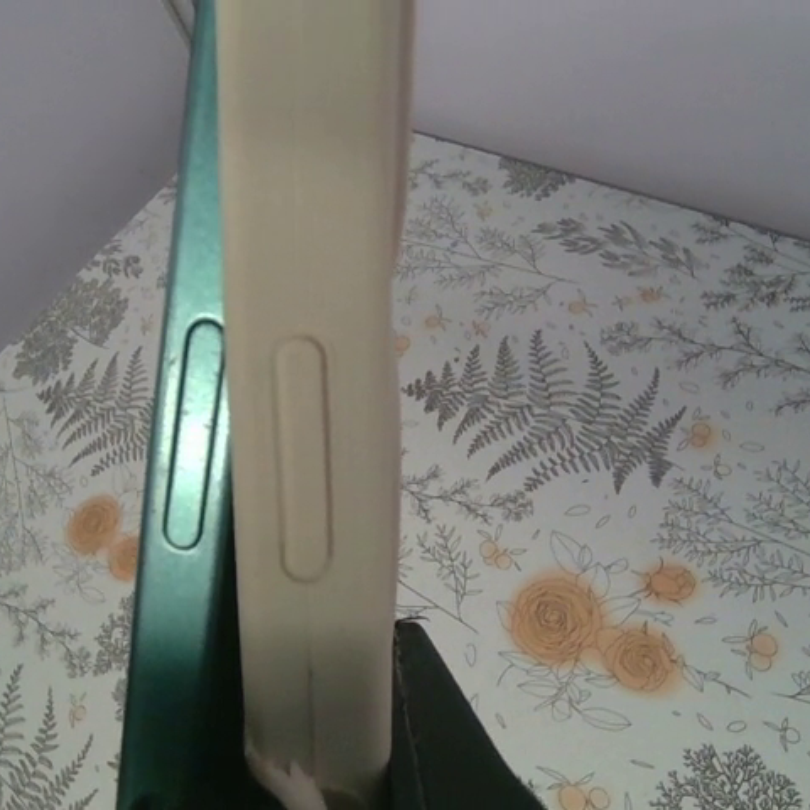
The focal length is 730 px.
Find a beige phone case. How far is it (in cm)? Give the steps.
Location: (316, 54)
Edges: (230, 403), (397, 403)
Apparent size = 397 - 230 = 167 px
Real size: about 1.1 cm
Distance = focal length * real size / apparent size = 730 * 1.1 / 167 = 4.8 cm
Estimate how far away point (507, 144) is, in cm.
52.2
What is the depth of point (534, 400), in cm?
41.2
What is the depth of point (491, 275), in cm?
46.8
